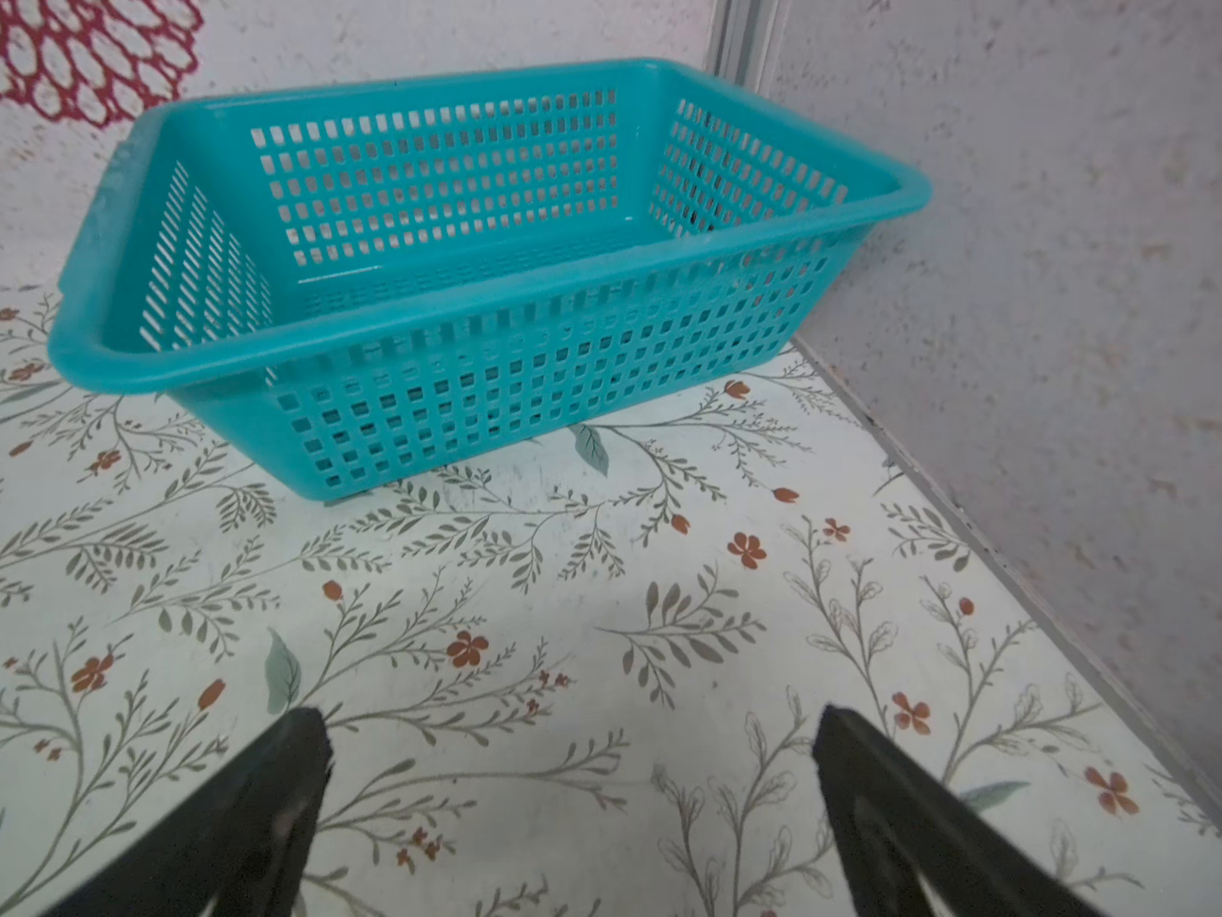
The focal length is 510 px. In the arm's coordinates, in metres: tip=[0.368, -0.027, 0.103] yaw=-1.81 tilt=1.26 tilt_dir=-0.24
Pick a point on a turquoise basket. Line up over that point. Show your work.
Turquoise basket: pixel (404, 272)
Going straight down, the gripper lands at: (570, 845)
Gap right in the image ≈ -0.121 m
Gap up in the image ≈ 0.319 m
Image right, in the arm's axes = (cos(yaw), sin(yaw)) = (cos(-1.81), sin(-1.81)) = (-0.237, -0.972)
Image up, in the arm's axes = (-sin(yaw), cos(yaw)) = (0.972, -0.237)
Move = gap right * image right + gap up * image up = -0.121 * (-0.237, -0.972) + 0.319 * (0.972, -0.237) = (0.339, 0.042) m
New position = tip + move = (0.368, -0.027) + (0.339, 0.042) = (0.707, 0.015) m
Distance to move = sqrt(0.339^2 + 0.042^2) = 0.342 m
Lined up before the move (within 0.02 m)? 0.342 >= 0.02, so no
